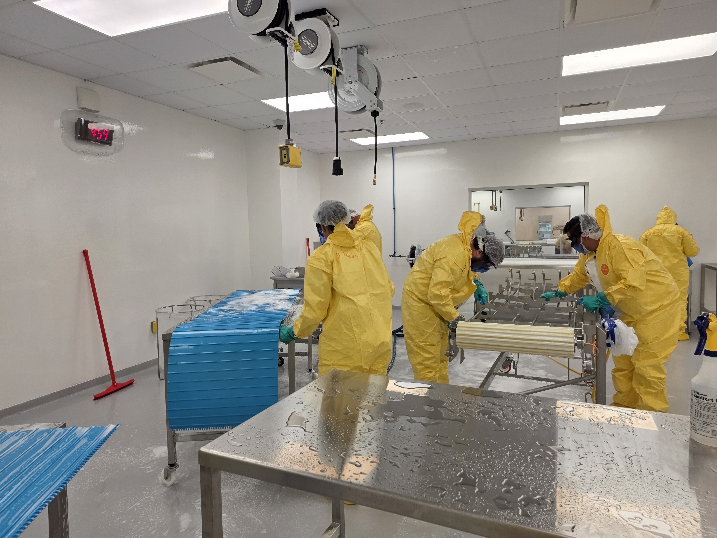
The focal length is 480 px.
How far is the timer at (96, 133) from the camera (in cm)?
442.2
